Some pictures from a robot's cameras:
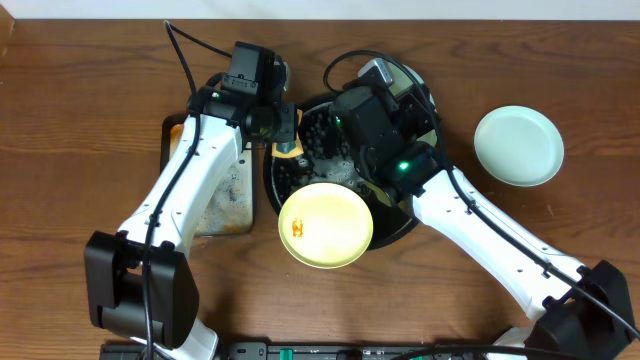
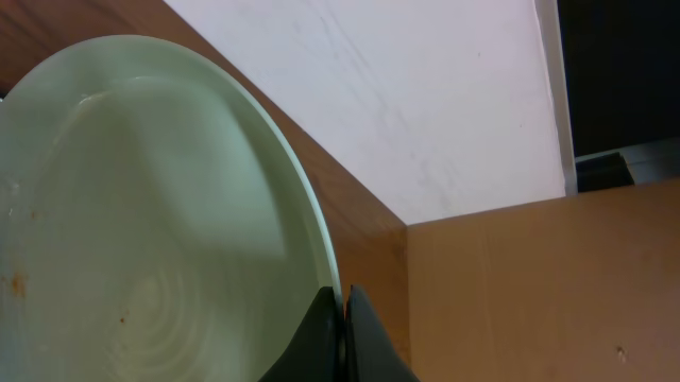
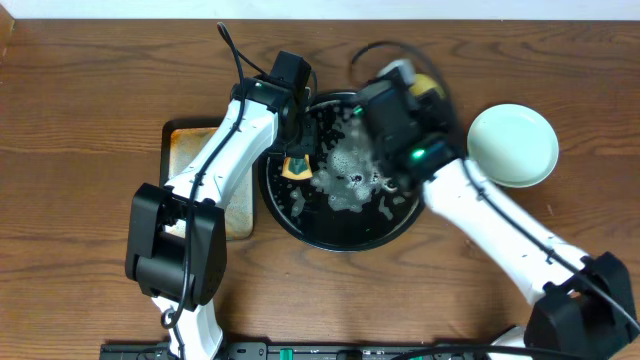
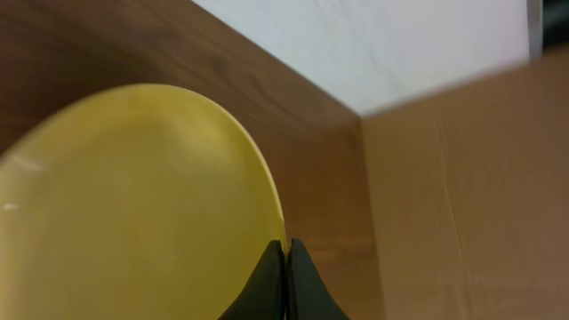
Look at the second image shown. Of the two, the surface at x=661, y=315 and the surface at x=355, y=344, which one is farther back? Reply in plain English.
I'd go with the surface at x=661, y=315.
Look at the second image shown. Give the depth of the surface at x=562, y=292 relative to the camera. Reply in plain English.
Close to 64.8 cm.
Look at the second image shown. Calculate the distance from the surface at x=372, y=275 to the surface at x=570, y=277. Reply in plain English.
About 37.6 cm apart.
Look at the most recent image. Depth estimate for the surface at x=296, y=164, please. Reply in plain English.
Depth: 50.8 cm.
